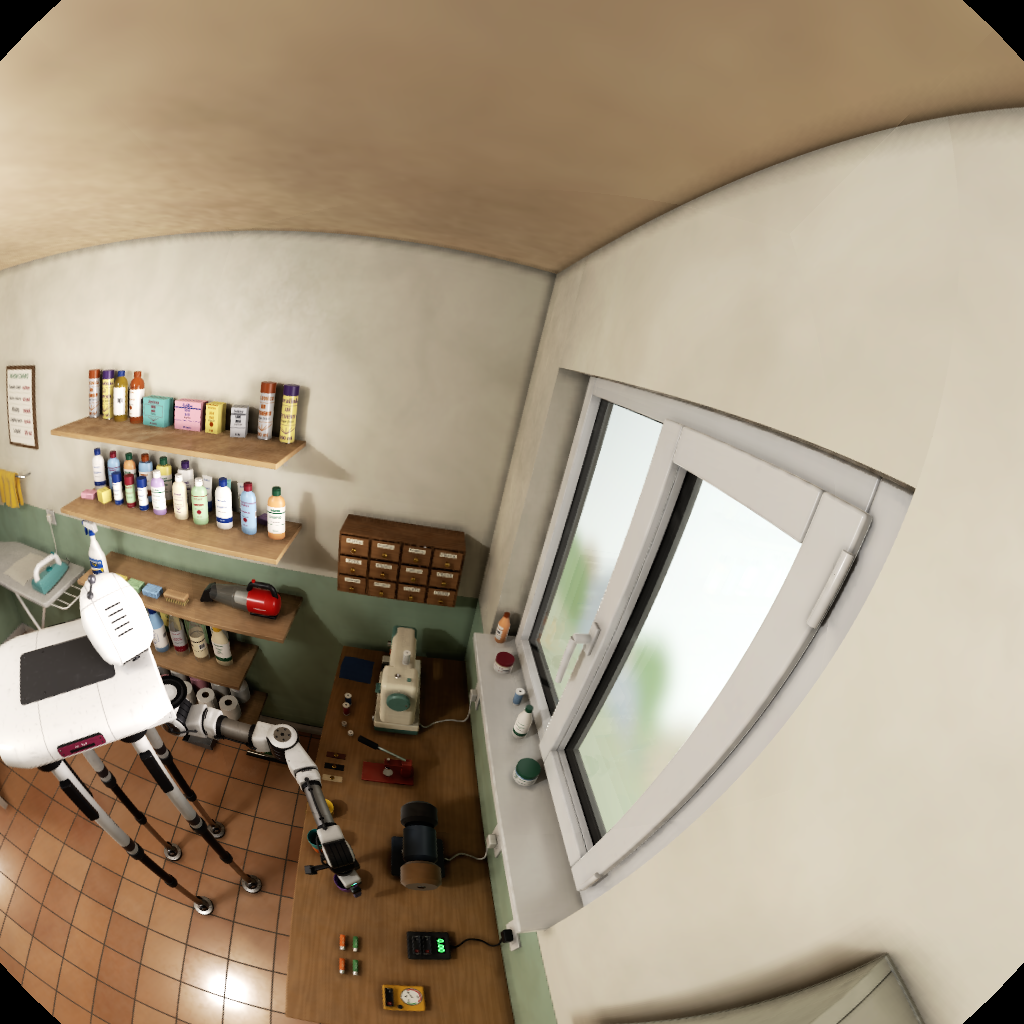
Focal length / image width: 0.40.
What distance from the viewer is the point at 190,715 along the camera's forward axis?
0.82m

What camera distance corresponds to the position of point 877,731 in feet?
0.58

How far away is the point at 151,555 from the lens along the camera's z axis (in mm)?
1423

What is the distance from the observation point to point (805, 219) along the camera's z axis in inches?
10.73

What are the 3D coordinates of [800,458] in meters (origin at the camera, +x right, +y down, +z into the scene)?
(0.329, -0.061, 0.386)

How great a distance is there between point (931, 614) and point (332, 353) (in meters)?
1.56

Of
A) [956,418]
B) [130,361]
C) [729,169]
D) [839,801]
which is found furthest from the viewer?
[130,361]

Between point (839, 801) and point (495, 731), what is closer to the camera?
point (839, 801)

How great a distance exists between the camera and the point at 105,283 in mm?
922

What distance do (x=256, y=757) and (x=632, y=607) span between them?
2218 millimetres

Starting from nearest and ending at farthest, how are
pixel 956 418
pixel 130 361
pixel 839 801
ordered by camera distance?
pixel 956 418 → pixel 839 801 → pixel 130 361

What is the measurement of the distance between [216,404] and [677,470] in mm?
1497

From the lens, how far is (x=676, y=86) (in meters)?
0.23

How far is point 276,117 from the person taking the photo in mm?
347

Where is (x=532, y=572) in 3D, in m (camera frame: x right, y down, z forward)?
(0.068, 0.199, 1.343)

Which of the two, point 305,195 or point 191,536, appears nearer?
point 305,195

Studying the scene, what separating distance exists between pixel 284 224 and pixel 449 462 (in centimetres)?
106.5

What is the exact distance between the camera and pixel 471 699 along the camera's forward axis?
1.43 m

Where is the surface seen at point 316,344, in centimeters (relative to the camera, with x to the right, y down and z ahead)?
(-68.8, -58.9, 125.2)

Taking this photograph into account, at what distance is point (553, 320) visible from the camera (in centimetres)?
123.3

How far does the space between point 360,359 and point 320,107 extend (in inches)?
39.22

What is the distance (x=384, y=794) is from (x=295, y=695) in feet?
3.44

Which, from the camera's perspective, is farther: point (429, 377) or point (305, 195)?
point (429, 377)
